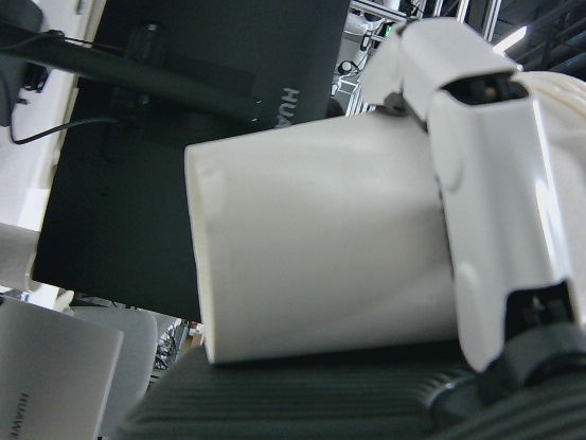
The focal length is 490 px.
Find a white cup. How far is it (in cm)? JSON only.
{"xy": [321, 246], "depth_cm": 10.0}
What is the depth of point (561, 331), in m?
0.073
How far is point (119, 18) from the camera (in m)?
0.647
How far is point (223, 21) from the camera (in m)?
0.654
